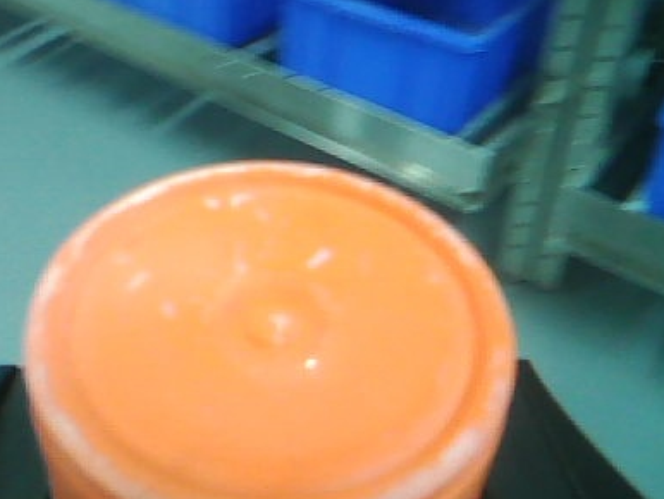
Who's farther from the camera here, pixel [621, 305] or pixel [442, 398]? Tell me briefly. Probably pixel [621, 305].
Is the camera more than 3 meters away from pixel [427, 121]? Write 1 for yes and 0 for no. 0
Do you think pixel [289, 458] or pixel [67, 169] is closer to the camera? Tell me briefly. Pixel [289, 458] is in front.
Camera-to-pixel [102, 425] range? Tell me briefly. 0.08 meters, roughly.
